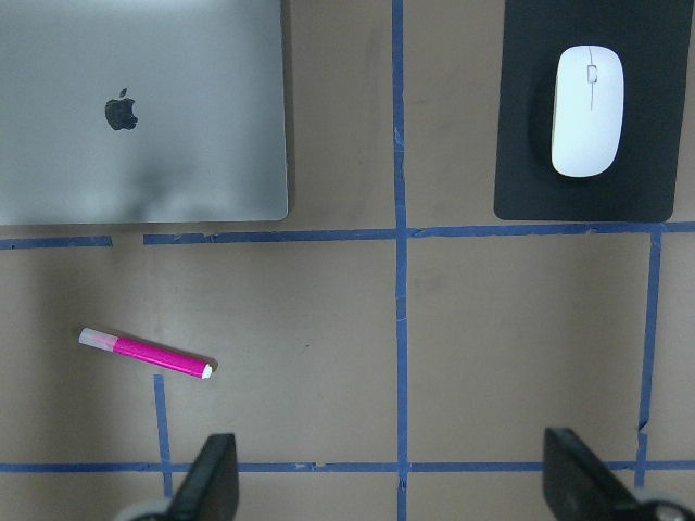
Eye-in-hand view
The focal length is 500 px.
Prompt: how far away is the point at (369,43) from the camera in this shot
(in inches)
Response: The depth is 17.5 in.

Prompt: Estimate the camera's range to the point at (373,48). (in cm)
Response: Somewhere near 44.6 cm.

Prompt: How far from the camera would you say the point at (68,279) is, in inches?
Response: About 19.2 in.

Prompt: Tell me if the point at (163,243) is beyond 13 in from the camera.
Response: Yes

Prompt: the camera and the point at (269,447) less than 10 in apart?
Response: No

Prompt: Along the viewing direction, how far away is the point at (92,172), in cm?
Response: Somewhere near 46.4 cm.

